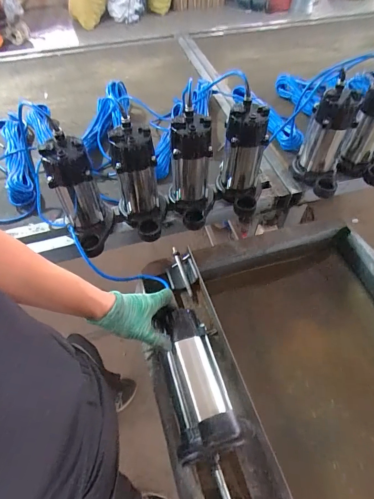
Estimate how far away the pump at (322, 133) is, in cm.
81.1
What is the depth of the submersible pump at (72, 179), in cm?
70.2
